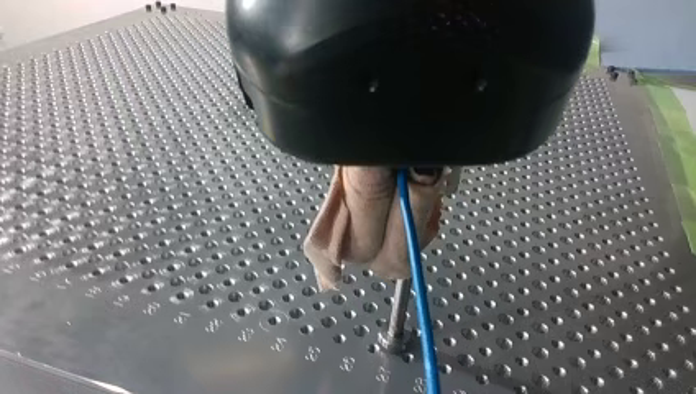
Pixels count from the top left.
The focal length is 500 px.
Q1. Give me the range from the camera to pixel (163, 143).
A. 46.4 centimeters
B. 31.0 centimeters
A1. A

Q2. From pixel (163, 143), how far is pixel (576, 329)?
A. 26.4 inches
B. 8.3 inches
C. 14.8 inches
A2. C

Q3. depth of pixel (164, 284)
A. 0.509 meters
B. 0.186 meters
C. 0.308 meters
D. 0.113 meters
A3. C

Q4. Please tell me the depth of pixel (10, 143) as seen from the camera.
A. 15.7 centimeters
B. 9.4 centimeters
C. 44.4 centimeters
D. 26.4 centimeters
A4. C

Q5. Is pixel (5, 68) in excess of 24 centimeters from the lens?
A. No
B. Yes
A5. B

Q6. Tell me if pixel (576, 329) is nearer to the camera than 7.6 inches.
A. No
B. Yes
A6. A

